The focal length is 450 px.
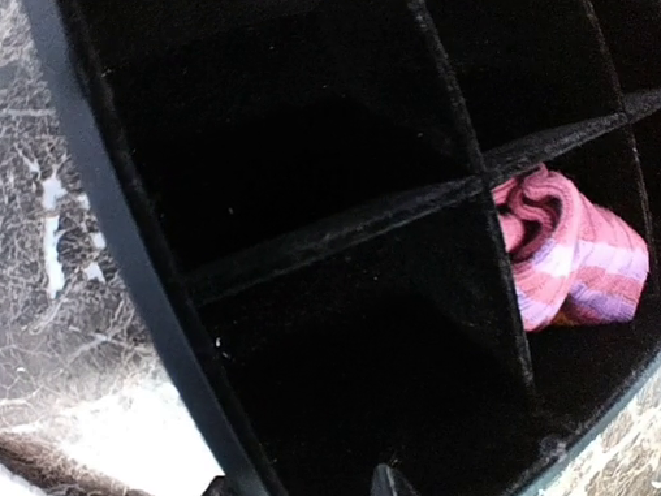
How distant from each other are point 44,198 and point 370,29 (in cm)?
11.2

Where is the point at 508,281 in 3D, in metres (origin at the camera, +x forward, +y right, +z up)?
(0.121, 0.051, -0.009)

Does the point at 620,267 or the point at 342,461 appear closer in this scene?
the point at 342,461

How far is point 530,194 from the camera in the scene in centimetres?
12.9

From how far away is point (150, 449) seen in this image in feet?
0.449

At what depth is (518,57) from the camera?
0.529 feet

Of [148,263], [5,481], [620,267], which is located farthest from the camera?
[620,267]

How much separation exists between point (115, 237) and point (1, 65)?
4.25 inches

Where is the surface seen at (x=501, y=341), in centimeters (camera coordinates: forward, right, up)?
(13.1, 5.4, -2.9)

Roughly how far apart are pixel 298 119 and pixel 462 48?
81mm

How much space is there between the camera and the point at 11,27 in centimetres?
11.0

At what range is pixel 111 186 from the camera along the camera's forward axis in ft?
0.192

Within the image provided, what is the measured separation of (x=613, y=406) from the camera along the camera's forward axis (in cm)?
11.7

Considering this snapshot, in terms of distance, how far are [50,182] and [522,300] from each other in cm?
15.3

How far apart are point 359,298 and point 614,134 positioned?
0.392 ft

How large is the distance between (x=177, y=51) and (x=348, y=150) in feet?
0.214

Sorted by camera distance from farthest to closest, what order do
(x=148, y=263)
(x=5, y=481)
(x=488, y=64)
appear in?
(x=488, y=64) > (x=5, y=481) > (x=148, y=263)

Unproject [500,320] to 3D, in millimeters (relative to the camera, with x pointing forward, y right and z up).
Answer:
(128, 52, -22)

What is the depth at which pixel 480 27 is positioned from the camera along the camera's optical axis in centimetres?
16.6

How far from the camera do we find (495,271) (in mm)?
123

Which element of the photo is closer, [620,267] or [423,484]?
[423,484]

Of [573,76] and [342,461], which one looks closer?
[342,461]

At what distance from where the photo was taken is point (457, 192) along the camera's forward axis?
11.4 centimetres
